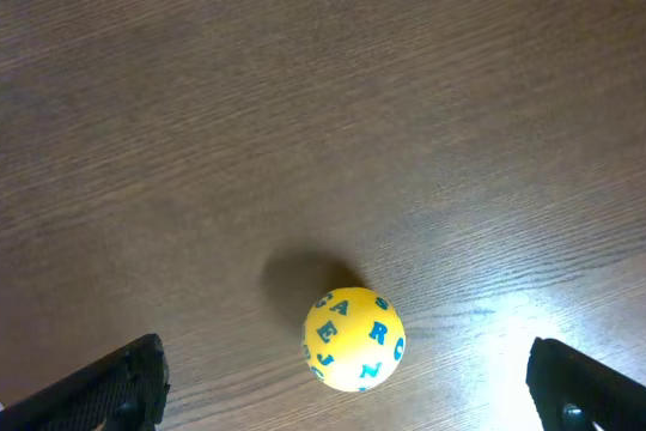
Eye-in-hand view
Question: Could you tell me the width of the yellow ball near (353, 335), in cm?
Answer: 6.3 centimeters

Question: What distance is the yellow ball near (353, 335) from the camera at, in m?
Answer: Roughly 0.227 meters.

